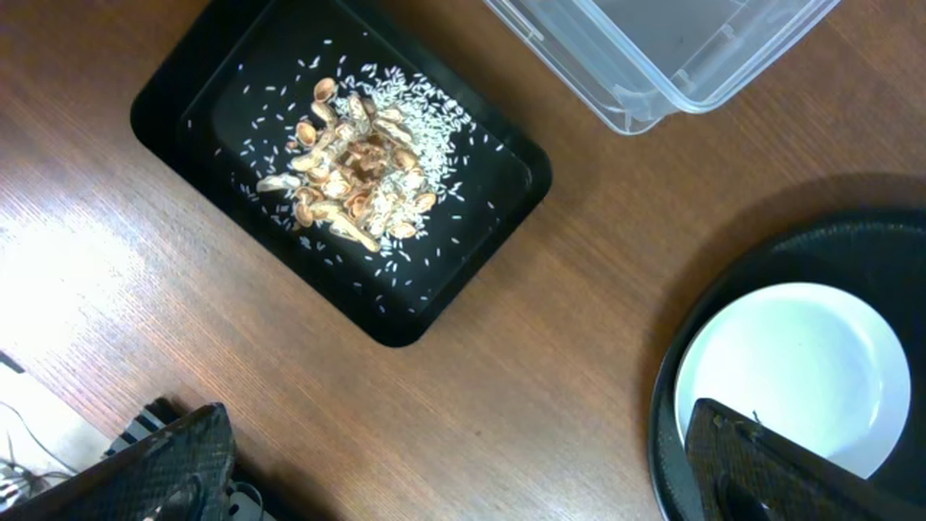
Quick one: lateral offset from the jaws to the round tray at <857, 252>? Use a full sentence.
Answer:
The lateral move that lines the hand up with the round tray at <857, 252> is 12.5 inches to the right.
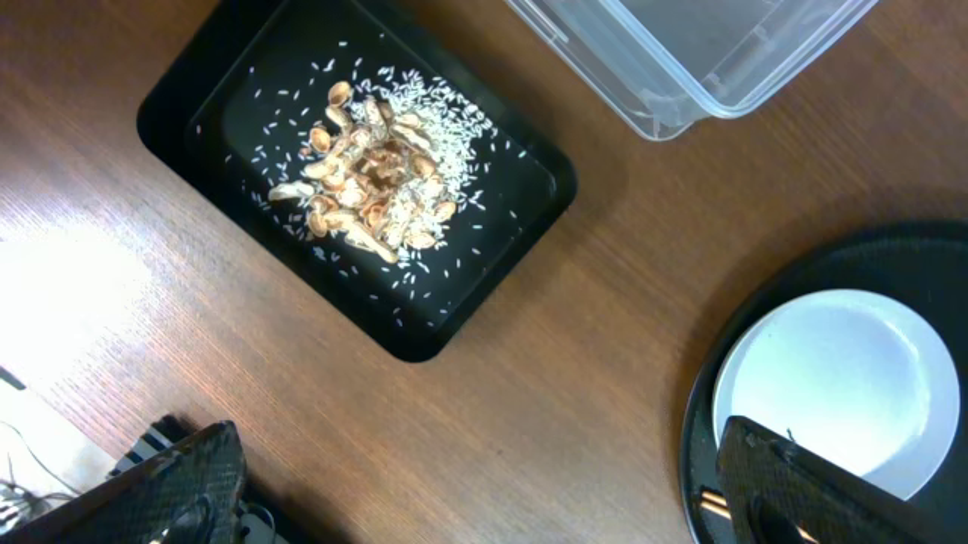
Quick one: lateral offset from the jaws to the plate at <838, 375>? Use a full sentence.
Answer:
The lateral move that lines the hand up with the plate at <838, 375> is 11.0 inches to the right.
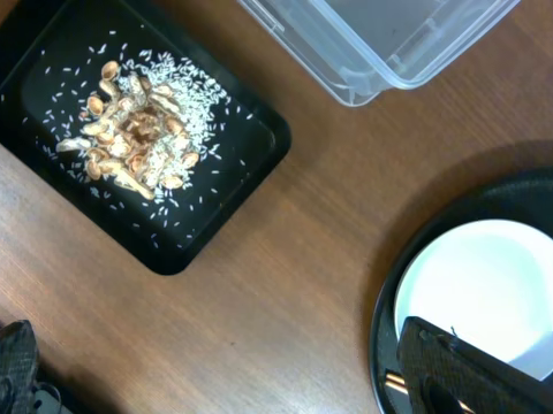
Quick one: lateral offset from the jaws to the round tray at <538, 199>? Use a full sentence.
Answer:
The lateral move that lines the hand up with the round tray at <538, 199> is 12.7 inches to the right.
